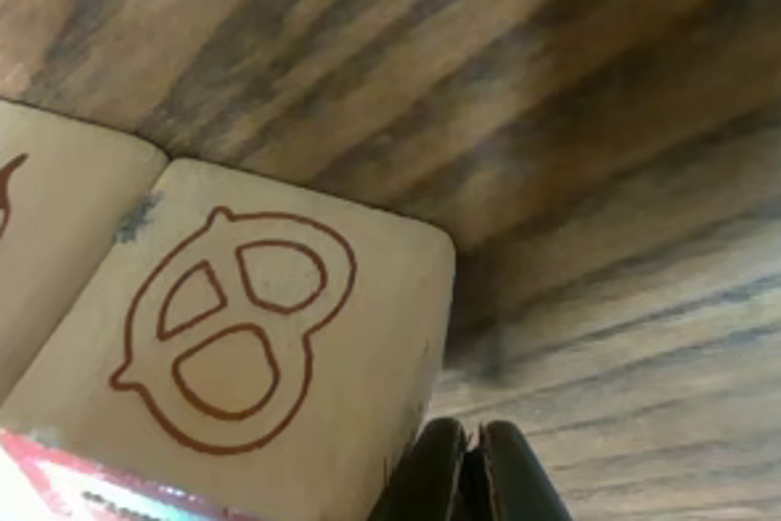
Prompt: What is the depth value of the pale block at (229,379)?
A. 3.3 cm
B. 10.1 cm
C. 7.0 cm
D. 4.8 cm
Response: C.

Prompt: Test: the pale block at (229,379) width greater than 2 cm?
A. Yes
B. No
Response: A.

